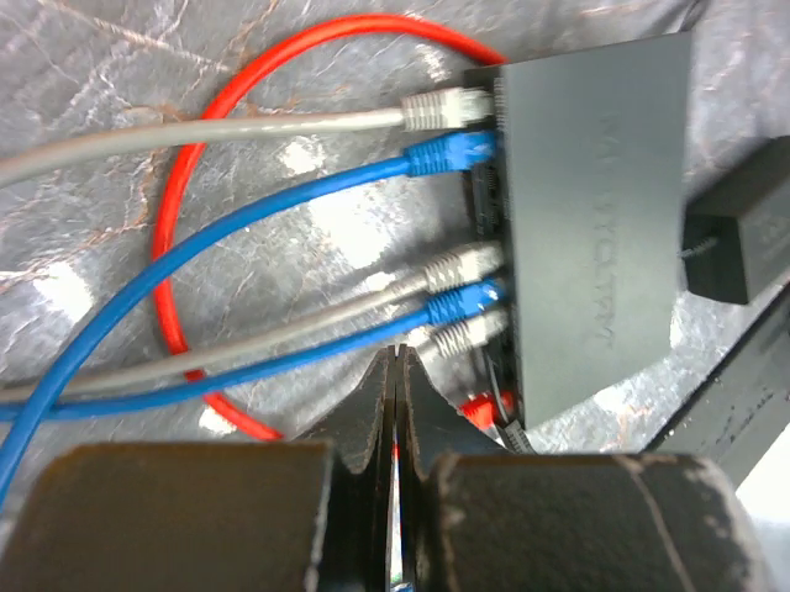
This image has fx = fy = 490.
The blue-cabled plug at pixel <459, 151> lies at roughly 16.9 centimeters from the camera.
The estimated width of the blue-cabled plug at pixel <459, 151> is 1.2 centimeters.
